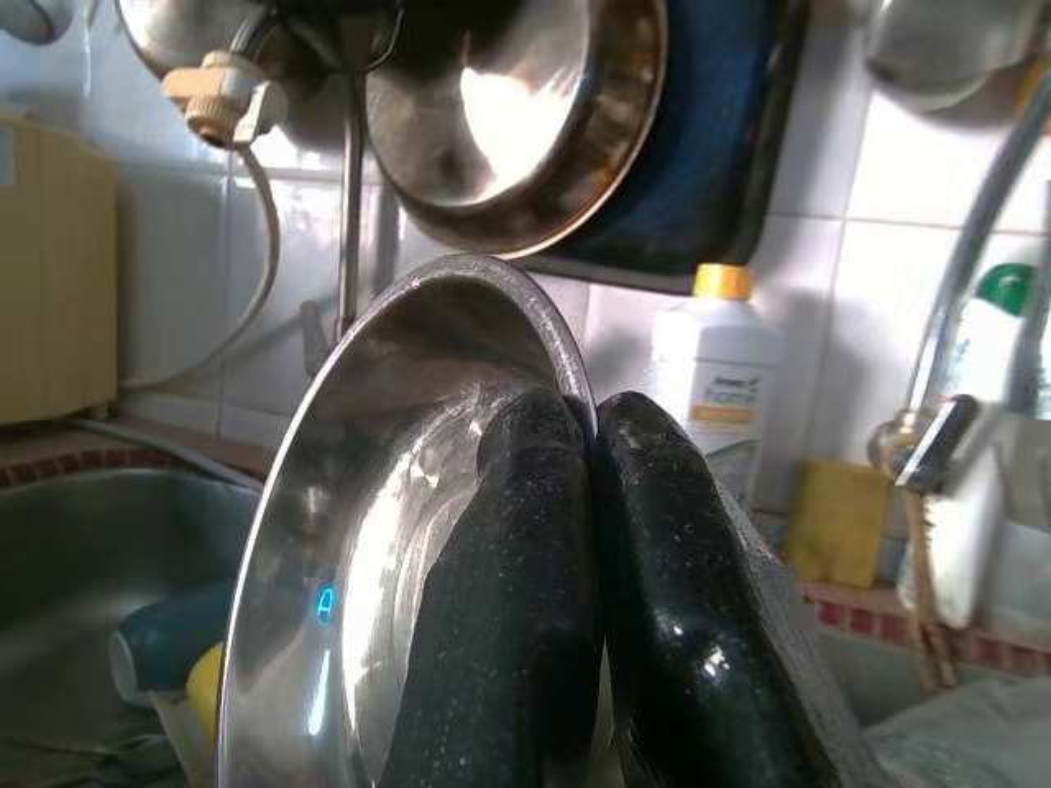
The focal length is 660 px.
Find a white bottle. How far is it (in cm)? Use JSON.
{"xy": [716, 352], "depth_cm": 43.7}
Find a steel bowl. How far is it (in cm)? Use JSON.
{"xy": [513, 110], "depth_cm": 47.1}
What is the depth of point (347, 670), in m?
0.192
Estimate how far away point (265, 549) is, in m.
0.198
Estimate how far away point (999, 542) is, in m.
0.431
